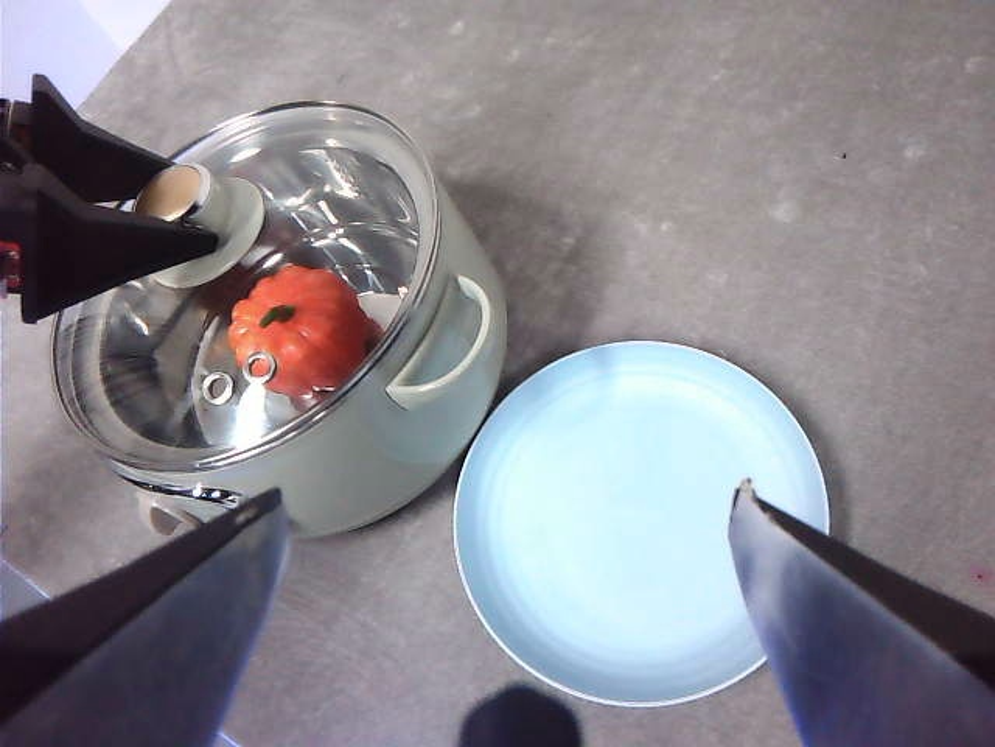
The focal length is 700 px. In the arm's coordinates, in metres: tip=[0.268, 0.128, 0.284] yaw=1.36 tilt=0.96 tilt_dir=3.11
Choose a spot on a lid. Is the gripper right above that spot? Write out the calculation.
Lid: pixel (153, 382)
Spot straight below the gripper: (635, 696)
Error right in the image ≈ -0.267 m
Error up in the image ≈ 0.173 m
Image right, in the arm's axes = (cos(yaw), sin(yaw)) = (cos(1.36), sin(1.36)) = (0.209, 0.978)
Image up, in the arm's axes = (-sin(yaw), cos(yaw)) = (-0.978, 0.209)
Move = error right · image right + error up · image up = -0.267 · (0.209, 0.978) + 0.173 · (-0.978, 0.209) = (-0.225, -0.225) m
New position = tip + move = (0.268, 0.128) + (-0.225, -0.225) = (0.043, -0.097) m
Length of the move = √((-0.225)² + (-0.225)²) = 0.318 m
Lined up (within 0.02 m)? 0.318 ≥ 0.02, so no
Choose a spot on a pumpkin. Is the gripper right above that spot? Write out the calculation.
Pumpkin: pixel (302, 318)
Spot straight below the gripper: (635, 696)
Error right in the image ≈ -0.162 m
Error up in the image ≈ 0.189 m
Image right, in the arm's axes = (cos(yaw), sin(yaw)) = (cos(1.36), sin(1.36)) = (0.209, 0.978)
Image up, in the arm's axes = (-sin(yaw), cos(yaw)) = (-0.978, 0.209)
Move = error right · image right + error up · image up = -0.162 · (0.209, 0.978) + 0.189 · (-0.978, 0.209) = (-0.219, -0.119) m
New position = tip + move = (0.268, 0.128) + (-0.219, -0.119) = (0.049, 0.009) m
Length of the move = √((-0.219)² + (-0.119)²) = 0.249 m
Lined up (within 0.02 m)? 0.249 ≥ 0.02, so no
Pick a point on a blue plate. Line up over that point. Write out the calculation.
Blue plate: pixel (602, 473)
Spot straight below the gripper: (635, 696)
Error right in the image ≈ -0.008 m
Error up in the image ≈ 0.121 m
Image right, in the arm's axes = (cos(yaw), sin(yaw)) = (cos(1.36), sin(1.36)) = (0.209, 0.978)
Image up, in the arm's axes = (-sin(yaw), cos(yaw)) = (-0.978, 0.209)
Move = error right · image right + error up · image up = -0.008 · (0.209, 0.978) + 0.121 · (-0.978, 0.209) = (-0.120, 0.017) m
New position = tip + move = (0.268, 0.128) + (-0.120, 0.017) = (0.148, 0.145) m
Length of the move = √((-0.120)² + 0.017²) = 0.121 m
Lined up to begin with (within 0.02 m)? 0.121 ≥ 0.02, so no
